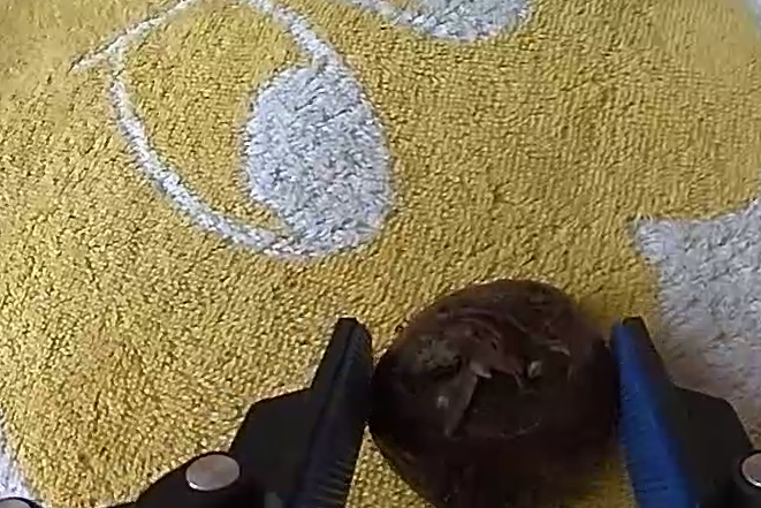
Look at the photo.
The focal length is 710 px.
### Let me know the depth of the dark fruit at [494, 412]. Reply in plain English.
The camera is separated from the dark fruit at [494, 412] by 4.0 inches.

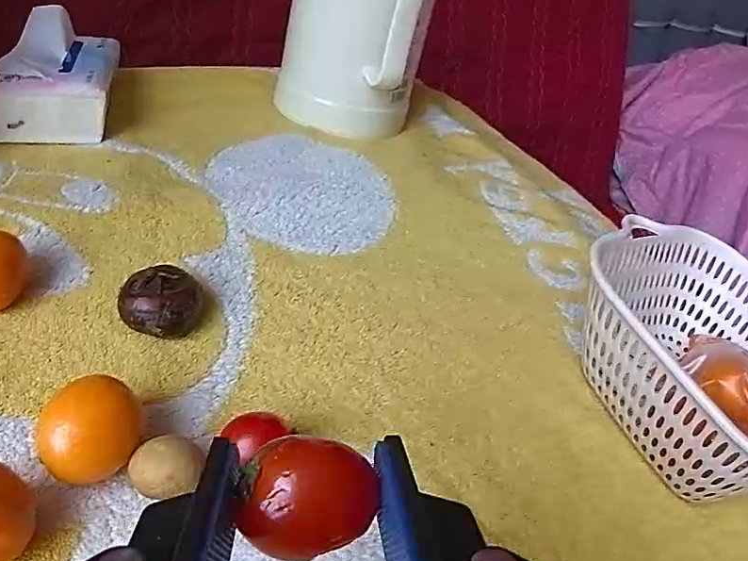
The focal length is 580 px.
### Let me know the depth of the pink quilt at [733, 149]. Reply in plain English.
The camera is separated from the pink quilt at [733, 149] by 38.5 inches.

